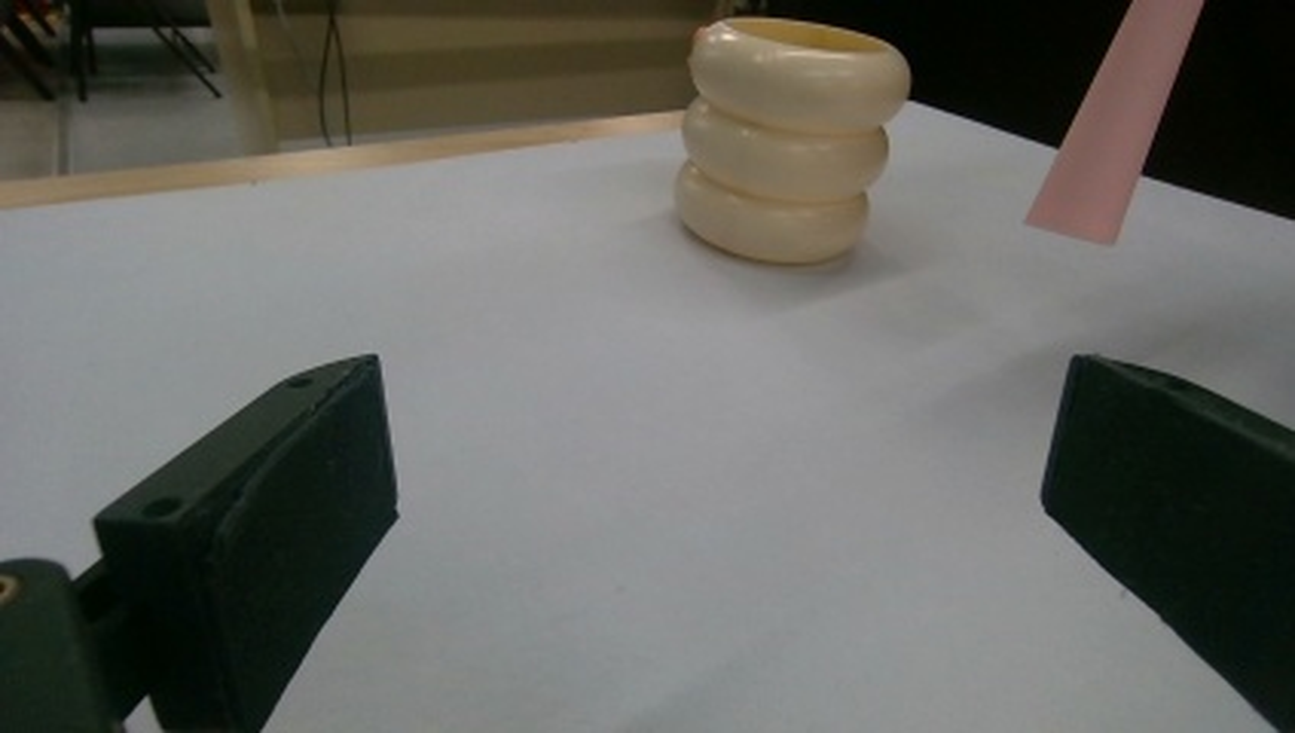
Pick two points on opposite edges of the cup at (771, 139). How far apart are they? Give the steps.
Actual size ≈ 9.7 cm
Edge pixels: (683, 125), (885, 159)
Size in the image = √((885 − 683)² + (159 − 125)²) = 205 px
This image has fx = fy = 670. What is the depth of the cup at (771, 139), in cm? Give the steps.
Distance = focal length × actual size ÷ size in the image = 670 × 9.7 ÷ 205 = 31.7 cm
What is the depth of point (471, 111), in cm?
154.6
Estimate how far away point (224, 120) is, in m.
2.421
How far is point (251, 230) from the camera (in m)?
0.311
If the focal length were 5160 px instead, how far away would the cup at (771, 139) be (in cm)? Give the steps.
Distance = focal length × actual size ÷ size in the image = 5160 × 9.7 ÷ 205 = 244.2 cm
